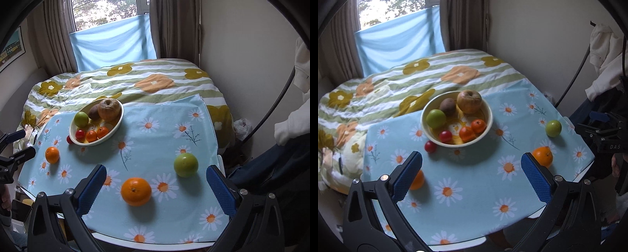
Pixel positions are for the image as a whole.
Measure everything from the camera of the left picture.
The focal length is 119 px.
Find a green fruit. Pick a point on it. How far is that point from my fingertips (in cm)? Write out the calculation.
Where the fingertips would meet: pixel (156, 165), depth ~ 12.9 cm
Green fruit: pixel (185, 164), depth ~ 22.0 cm
Forward = object depth - fingertip depth = 22.0 - 12.9 = 9.1 cm
Right of the fingertips ~ 5.8 cm
Down from the fingertips ~ 2.7 cm
Distance = sqrt(forward**2 + right**2 + down**2) = sqrt(9.1**2 + 5.8**2 + 2.7**2) = 11.1 cm
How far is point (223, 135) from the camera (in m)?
0.578
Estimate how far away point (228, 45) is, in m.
0.601
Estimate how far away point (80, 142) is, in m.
0.313
